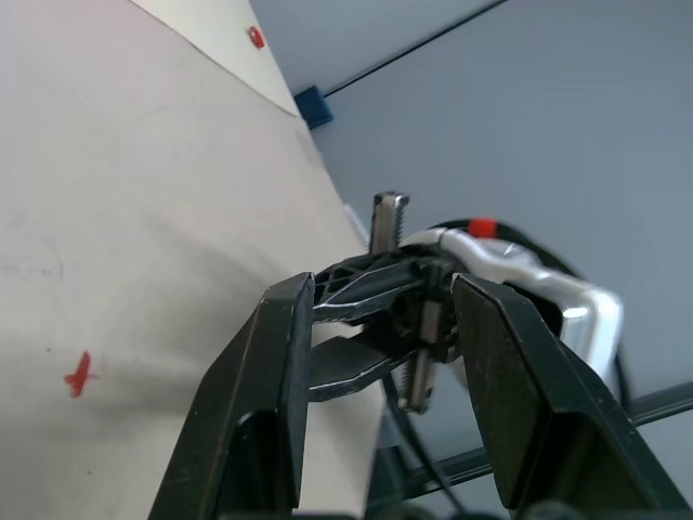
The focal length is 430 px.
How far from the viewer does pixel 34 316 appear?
13.6cm

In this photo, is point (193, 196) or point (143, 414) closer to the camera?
point (143, 414)

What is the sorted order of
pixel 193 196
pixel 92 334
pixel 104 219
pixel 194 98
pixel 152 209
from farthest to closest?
pixel 194 98 → pixel 193 196 → pixel 152 209 → pixel 104 219 → pixel 92 334

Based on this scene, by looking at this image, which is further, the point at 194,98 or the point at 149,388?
the point at 194,98

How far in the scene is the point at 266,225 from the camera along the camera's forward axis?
0.360 meters

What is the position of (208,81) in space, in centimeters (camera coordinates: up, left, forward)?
(16.0, 12.2, 37.6)

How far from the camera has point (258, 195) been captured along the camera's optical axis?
373 millimetres

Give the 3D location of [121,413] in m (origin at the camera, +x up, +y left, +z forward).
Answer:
(-0.055, 0.080, 0.151)

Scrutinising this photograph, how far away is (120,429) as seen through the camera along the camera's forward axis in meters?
0.148

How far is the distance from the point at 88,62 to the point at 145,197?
0.079 meters

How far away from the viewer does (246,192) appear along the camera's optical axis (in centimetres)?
34.9

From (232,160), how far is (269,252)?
84 mm

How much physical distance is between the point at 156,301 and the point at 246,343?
0.137m

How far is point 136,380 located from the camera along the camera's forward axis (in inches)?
6.43

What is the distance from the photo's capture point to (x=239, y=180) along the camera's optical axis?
34.8cm

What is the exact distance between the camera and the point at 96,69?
0.225 meters

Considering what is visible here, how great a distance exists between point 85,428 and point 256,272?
0.569 ft

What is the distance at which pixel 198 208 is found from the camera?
26.5 centimetres

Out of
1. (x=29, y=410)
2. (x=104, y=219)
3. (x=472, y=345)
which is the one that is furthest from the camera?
(x=104, y=219)

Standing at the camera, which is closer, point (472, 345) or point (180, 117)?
point (472, 345)

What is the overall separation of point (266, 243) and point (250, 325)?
0.272 meters

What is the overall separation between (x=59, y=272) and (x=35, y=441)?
59mm

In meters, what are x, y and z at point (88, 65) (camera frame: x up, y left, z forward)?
(0.103, 0.135, 0.220)
